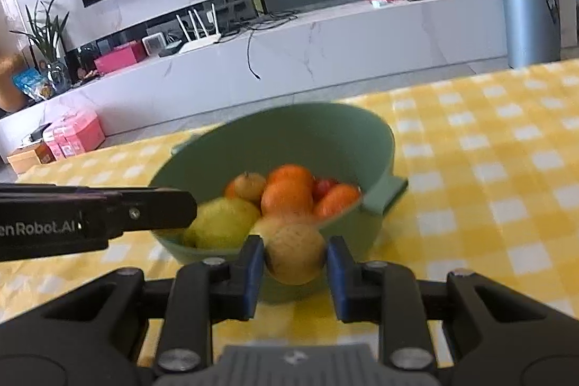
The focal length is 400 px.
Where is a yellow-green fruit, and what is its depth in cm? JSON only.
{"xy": [295, 247], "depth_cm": 13.3}
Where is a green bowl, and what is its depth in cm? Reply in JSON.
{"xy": [342, 142], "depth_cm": 35.6}
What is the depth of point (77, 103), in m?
1.903
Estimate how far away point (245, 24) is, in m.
1.846
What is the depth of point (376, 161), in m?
0.311
